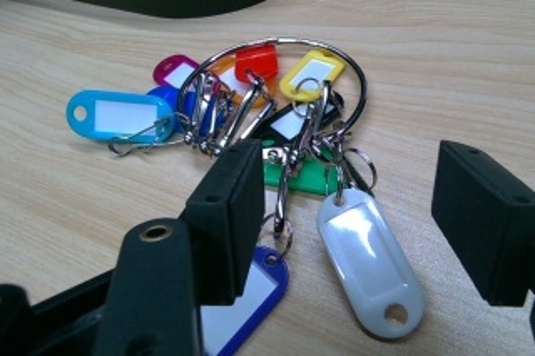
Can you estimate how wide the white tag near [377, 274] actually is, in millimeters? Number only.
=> 21
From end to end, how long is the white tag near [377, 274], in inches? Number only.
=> 1.7
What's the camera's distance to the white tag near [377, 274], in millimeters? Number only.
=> 114
